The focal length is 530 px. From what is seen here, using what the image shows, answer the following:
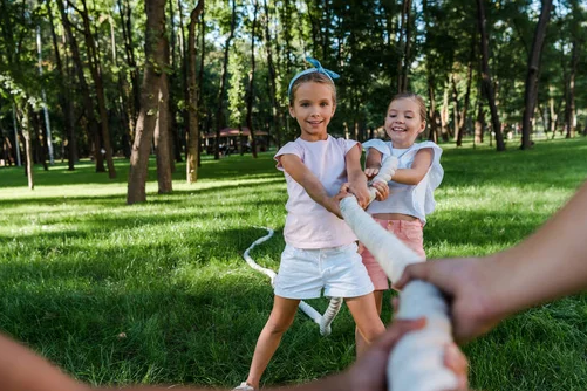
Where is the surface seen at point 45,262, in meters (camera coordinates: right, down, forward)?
(-2.40, 0.65, 5.21)

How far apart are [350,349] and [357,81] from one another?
668 inches

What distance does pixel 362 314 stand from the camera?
2837 mm

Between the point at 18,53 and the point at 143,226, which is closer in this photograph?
the point at 143,226

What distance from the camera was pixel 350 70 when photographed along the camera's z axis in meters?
19.0

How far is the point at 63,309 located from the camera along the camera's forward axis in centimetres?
385

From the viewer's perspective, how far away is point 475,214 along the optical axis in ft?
23.1

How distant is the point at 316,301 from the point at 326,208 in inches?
62.4

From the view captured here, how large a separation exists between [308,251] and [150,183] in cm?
1540

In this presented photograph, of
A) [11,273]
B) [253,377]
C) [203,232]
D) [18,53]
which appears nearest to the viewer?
[253,377]

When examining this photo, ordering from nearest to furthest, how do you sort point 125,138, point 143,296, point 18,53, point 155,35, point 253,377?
point 253,377, point 143,296, point 155,35, point 18,53, point 125,138

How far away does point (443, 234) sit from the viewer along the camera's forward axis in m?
5.81

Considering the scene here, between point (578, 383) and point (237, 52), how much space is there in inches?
1438

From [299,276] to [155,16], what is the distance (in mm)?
9429

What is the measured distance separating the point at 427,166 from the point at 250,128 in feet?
101

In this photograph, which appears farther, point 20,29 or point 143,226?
point 20,29

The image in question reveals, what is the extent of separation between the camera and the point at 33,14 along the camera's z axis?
1789cm

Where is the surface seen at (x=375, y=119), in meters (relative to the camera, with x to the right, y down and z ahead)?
(6.53, -6.00, 42.46)

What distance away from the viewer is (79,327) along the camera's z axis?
361cm

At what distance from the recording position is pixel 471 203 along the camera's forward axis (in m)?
8.10

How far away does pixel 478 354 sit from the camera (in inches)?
116

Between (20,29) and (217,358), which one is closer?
(217,358)

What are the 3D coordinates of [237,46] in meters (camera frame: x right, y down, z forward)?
(-4.04, -10.75, 38.89)
